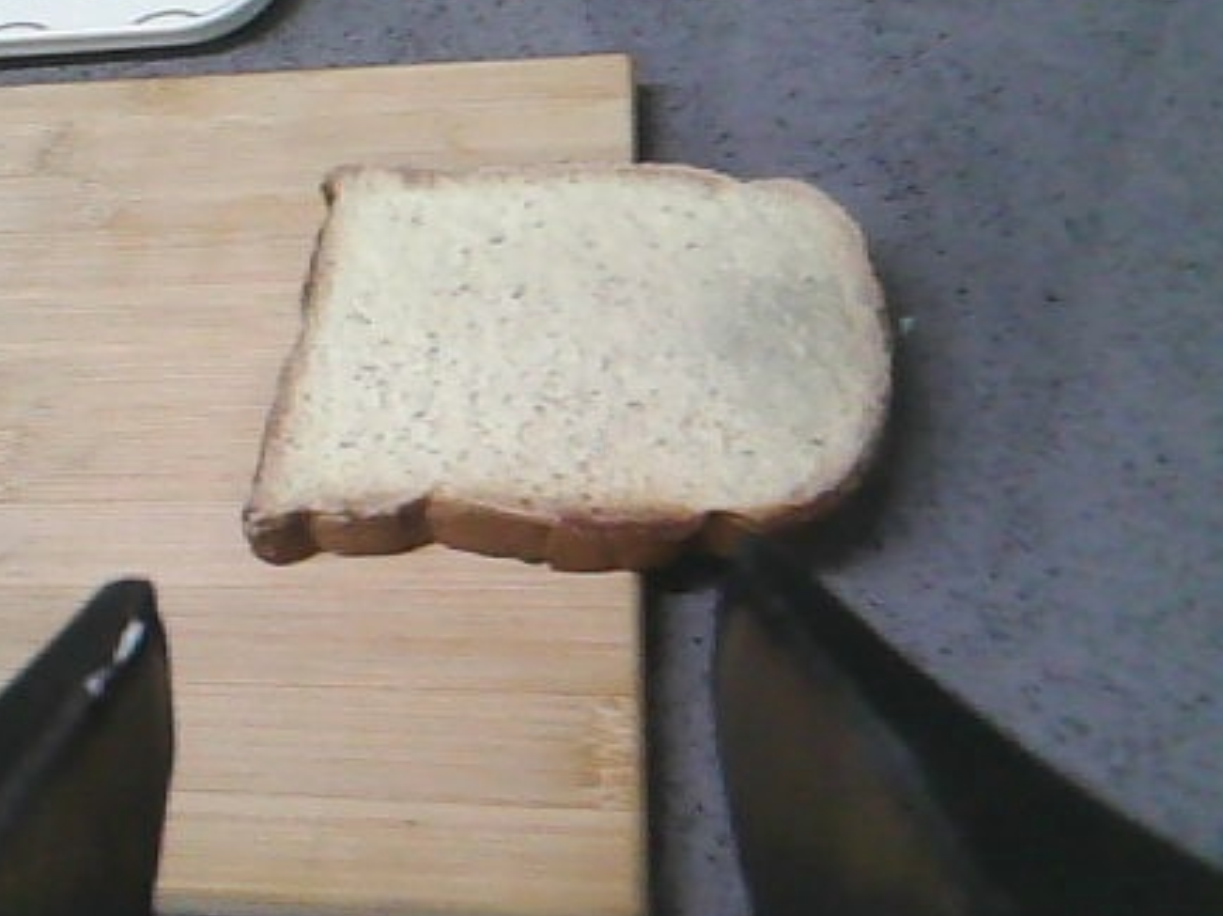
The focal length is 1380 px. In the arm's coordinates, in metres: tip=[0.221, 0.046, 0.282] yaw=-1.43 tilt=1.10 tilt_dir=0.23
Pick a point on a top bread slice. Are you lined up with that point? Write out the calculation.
Top bread slice: pixel (581, 367)
Spot straight below the gripper: below the image
Offset right in the image ~ 0.005 m
Offset up in the image ~ 0.144 m
Image right, in the arm's axes = (cos(yaw), sin(yaw)) = (cos(-1.43), sin(-1.43)) = (0.140, -0.990)
Image up, in the arm's axes = (-sin(yaw), cos(yaw)) = (0.990, 0.140)
Move = offset right * image right + offset up * image up = 0.005 * (0.140, -0.990) + 0.144 * (0.990, 0.140) = (0.143, 0.015) m
Goal = tip + move = (0.221, 0.046) + (0.143, 0.015) = (0.364, 0.061) m
Distance to move = sqrt(0.143**2 + 0.015**2) = 0.144 m
Lined up (within 0.02 m)? 0.144 >= 0.02, so no
